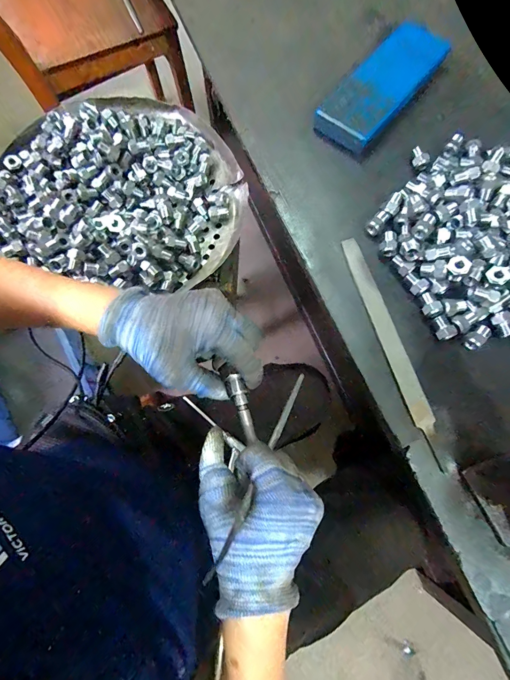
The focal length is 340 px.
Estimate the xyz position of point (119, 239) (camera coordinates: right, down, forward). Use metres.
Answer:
(-0.191, -0.142, 0.473)

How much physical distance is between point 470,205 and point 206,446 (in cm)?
41.8

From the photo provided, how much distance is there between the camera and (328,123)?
0.485m

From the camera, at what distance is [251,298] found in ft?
3.581

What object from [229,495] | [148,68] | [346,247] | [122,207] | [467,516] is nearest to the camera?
[229,495]

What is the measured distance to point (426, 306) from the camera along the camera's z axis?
0.409 metres

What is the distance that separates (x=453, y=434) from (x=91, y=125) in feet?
2.133

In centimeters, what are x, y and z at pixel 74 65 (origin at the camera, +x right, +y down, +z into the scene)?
(-40.2, -61.2, 74.7)

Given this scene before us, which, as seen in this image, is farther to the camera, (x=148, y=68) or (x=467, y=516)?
(x=148, y=68)

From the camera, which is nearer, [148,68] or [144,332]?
[144,332]

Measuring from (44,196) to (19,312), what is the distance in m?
0.297

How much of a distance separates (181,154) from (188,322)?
0.397 metres

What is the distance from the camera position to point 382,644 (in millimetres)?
818

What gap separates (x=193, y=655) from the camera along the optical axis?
10.79 inches

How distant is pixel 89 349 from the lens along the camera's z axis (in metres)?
0.508

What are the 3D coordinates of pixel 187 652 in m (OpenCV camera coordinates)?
(-0.055, 0.255, 0.274)

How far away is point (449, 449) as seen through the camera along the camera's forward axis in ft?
1.251

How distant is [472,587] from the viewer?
1.150ft

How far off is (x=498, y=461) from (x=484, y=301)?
7.11 inches

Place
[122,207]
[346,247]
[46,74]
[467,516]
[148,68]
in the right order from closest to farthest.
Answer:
[467,516], [346,247], [122,207], [46,74], [148,68]

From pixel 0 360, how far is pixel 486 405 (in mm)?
623

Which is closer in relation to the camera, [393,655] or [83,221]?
[83,221]

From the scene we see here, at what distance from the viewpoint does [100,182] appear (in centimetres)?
51.8
